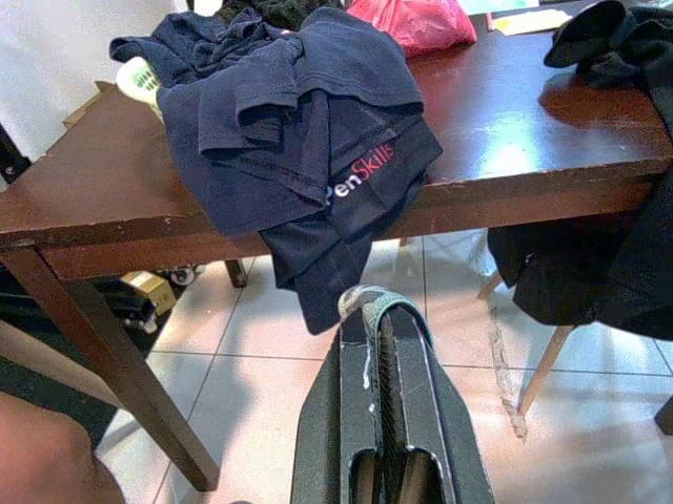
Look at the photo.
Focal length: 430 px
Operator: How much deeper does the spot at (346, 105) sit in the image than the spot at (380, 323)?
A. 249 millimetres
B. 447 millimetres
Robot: A
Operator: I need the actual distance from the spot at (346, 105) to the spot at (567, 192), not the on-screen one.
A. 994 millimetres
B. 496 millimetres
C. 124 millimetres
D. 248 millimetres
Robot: D
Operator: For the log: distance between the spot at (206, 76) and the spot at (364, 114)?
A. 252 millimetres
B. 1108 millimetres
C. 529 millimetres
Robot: A
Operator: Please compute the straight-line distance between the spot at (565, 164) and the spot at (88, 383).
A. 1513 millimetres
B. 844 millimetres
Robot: B
